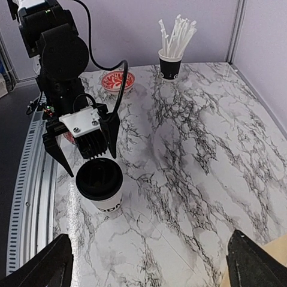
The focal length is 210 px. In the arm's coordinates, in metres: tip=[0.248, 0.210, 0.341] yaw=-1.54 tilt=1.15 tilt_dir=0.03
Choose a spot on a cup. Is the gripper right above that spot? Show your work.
Cup: pixel (101, 186)
Spot straight below the gripper: (147, 278)
Offset right in the picture ≈ -0.081 m
Offset up in the picture ≈ 0.148 m
Picture right, in the arm's axes = (cos(yaw), sin(yaw)) = (cos(-1.54), sin(-1.54)) = (0.031, -1.000)
Picture up, in the arm's axes = (-sin(yaw), cos(yaw)) = (1.000, 0.031)
Move = offset right × picture right + offset up × picture up = -0.081 × (0.031, -1.000) + 0.148 × (1.000, 0.031) = (0.145, 0.086) m
New position = tip + move = (0.248, 0.210) + (0.145, 0.086) = (0.393, 0.296) m
Distance to move = √(0.145² + 0.086²) = 0.169 m
Lined up (within 0.02 m)? 0.169 ≥ 0.02, so no
